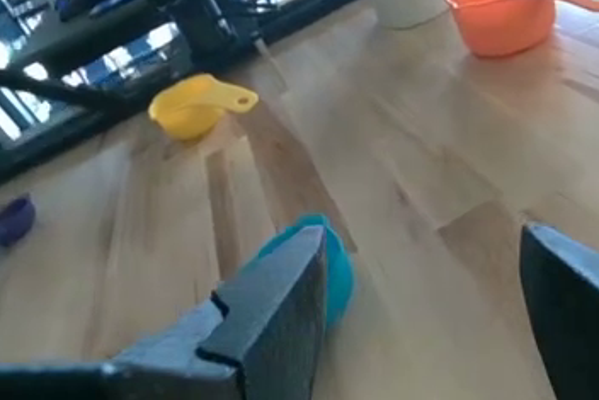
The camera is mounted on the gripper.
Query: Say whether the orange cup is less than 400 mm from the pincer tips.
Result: Yep
